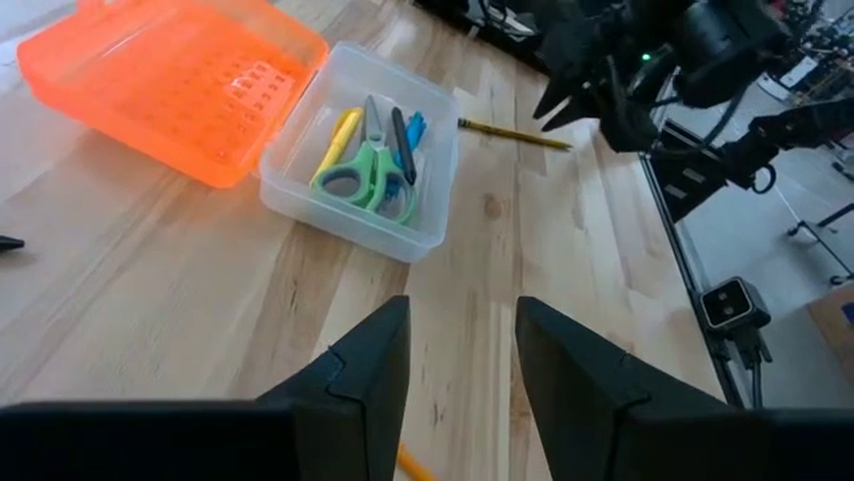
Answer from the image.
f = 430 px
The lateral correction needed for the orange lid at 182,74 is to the left.
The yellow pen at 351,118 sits 0.305 m from the gripper's fingertips.
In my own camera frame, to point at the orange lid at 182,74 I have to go up.
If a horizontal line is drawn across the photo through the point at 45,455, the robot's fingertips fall above it.
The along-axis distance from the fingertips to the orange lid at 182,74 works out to 0.256 m.
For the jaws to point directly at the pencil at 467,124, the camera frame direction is up.
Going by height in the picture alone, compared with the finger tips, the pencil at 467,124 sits higher.
